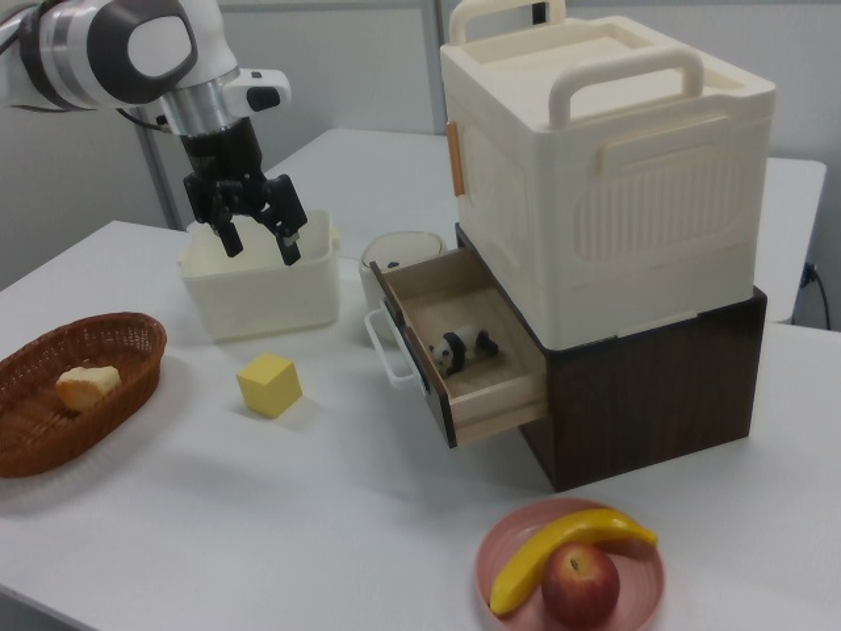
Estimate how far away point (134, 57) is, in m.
0.683
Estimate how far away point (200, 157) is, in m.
0.823
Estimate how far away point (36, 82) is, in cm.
71.7
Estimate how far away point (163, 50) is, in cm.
70.5
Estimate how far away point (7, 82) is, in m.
0.718
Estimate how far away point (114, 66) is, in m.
0.678
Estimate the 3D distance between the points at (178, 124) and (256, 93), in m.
0.084
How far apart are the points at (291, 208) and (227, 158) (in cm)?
8.2
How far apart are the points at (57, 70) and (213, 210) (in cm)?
23.9
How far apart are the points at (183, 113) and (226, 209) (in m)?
0.133
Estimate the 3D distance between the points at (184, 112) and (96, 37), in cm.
13.0
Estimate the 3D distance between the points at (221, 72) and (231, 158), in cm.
8.5
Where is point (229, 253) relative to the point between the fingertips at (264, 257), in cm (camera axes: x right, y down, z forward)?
-4.4, -0.6, 1.3
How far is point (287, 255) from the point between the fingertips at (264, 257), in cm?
5.2
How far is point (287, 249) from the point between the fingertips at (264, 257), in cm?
5.4
